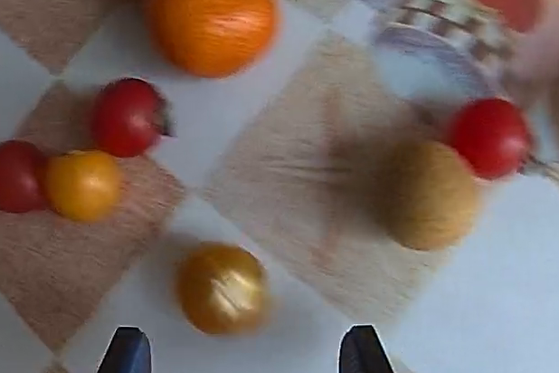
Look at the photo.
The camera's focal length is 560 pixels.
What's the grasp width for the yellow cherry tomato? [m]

0.022

